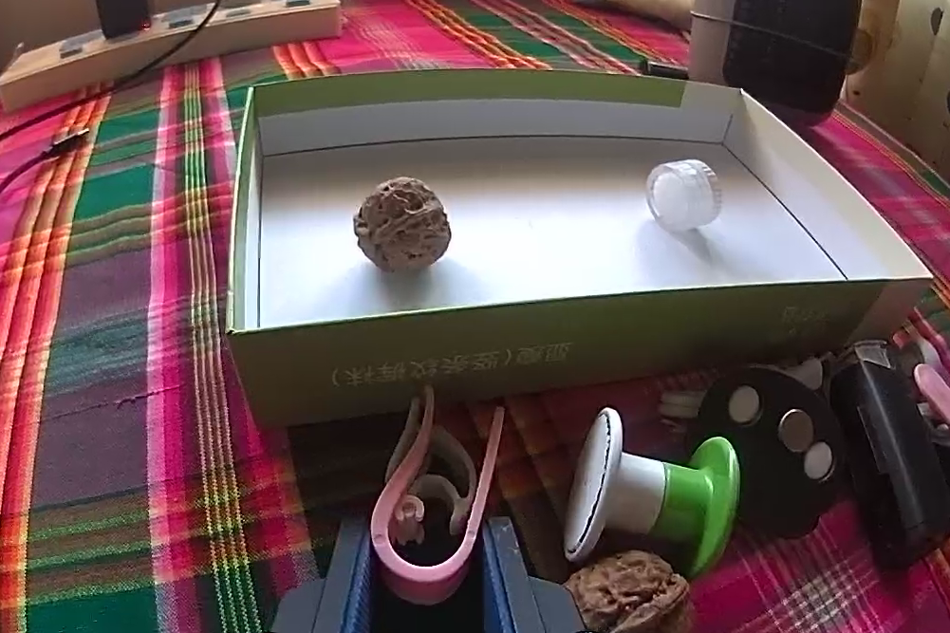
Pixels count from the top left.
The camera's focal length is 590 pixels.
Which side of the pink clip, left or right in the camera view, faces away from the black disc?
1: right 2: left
2
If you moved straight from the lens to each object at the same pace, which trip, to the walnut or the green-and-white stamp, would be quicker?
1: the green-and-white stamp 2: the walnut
1
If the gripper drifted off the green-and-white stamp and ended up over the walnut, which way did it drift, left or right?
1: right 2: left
2
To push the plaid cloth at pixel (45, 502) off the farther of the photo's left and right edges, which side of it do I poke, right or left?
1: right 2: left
2
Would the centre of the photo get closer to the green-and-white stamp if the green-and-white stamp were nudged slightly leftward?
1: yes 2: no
1
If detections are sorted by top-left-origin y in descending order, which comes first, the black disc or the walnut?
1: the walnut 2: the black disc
2
